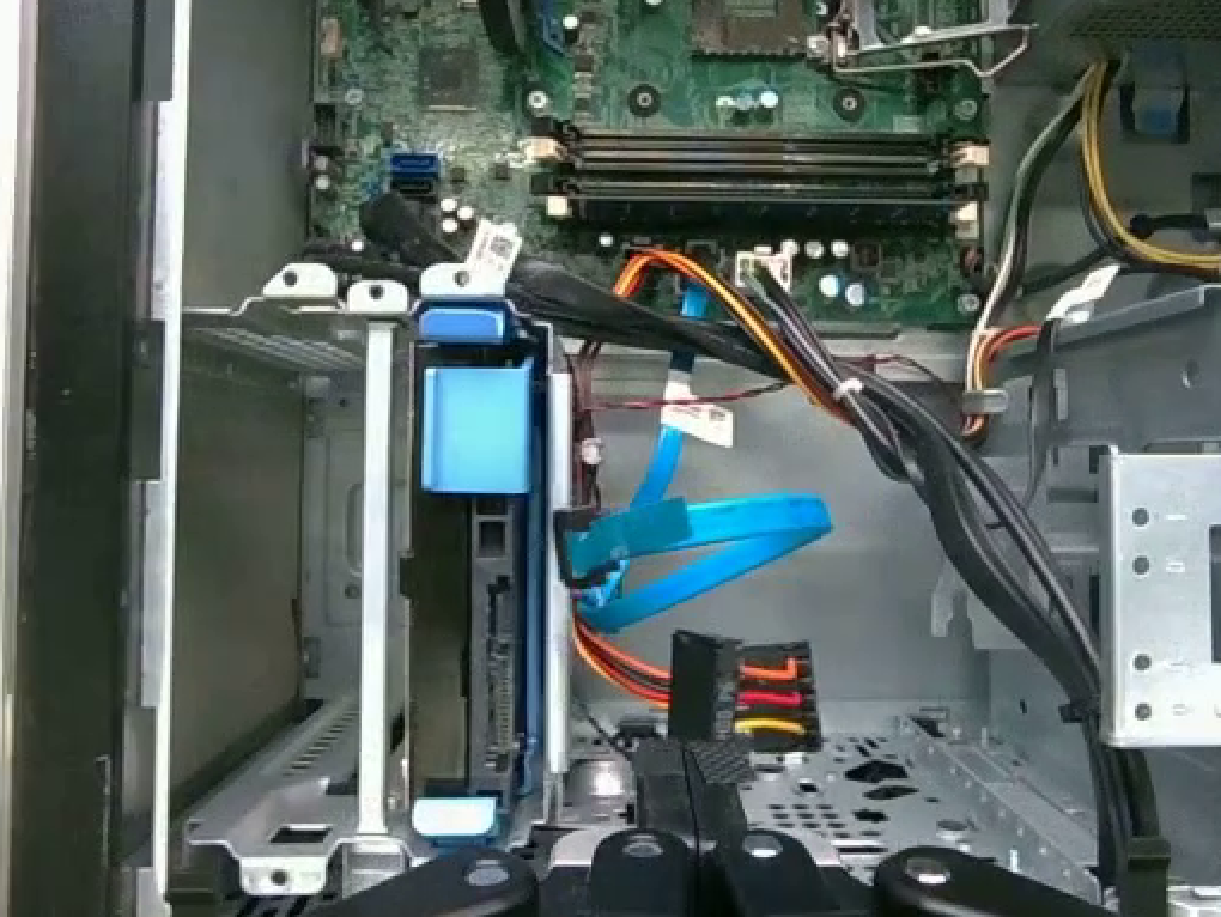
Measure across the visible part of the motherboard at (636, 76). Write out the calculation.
Actual span ≈ 24.2 cm
Edges: (316, 69), (982, 84)
Span in the image = sqrt((982 - 316)^2 + (84 - 69)^2) = 666 px
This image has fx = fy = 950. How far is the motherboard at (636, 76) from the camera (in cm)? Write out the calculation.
Depth = focal length * actual span / span in the image = 950 * 24.2 / 666 = 34.5 cm
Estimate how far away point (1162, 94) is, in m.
0.36
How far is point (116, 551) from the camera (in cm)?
18.1
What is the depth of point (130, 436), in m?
0.18
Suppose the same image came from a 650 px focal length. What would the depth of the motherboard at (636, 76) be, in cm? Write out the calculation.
Depth = focal length * actual span / span in the image = 650 * 24.2 / 666 = 23.6 cm
